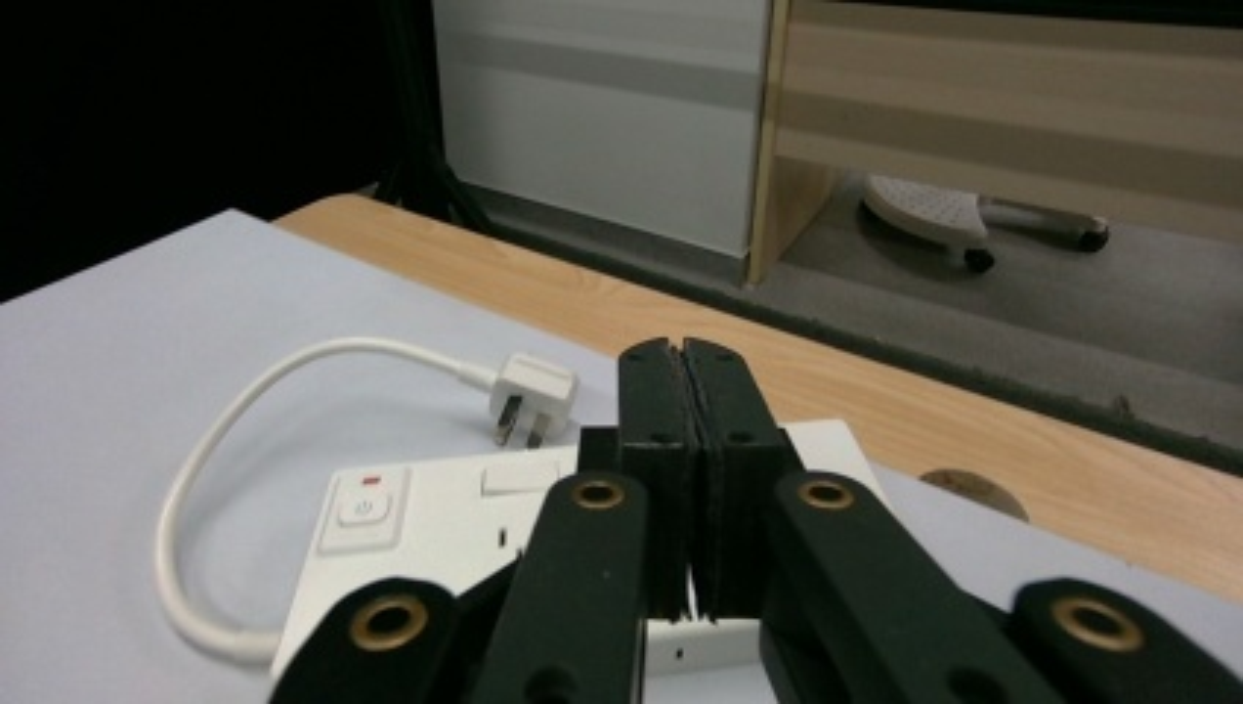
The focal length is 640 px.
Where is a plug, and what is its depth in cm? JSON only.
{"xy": [537, 385], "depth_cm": 27.8}
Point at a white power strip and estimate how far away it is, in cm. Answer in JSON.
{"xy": [429, 520], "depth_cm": 23.4}
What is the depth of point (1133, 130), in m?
1.013
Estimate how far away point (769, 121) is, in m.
1.300
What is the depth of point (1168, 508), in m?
0.282
